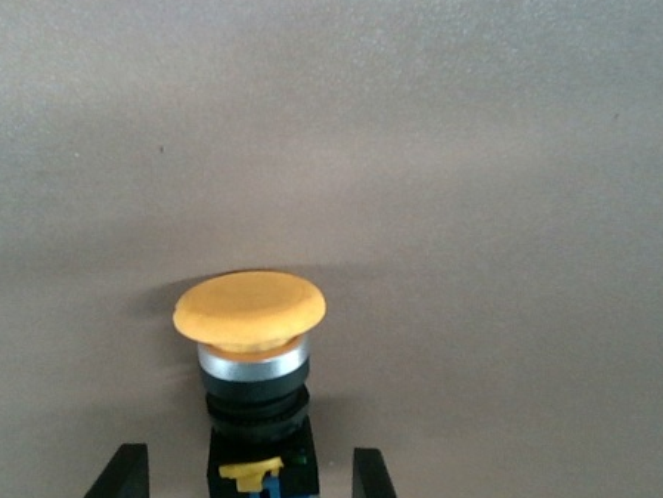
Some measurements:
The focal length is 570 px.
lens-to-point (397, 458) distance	0.186 m
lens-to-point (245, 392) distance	0.139 m
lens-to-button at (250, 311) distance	0.139 m
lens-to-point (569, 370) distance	0.184 m
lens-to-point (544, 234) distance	0.169 m
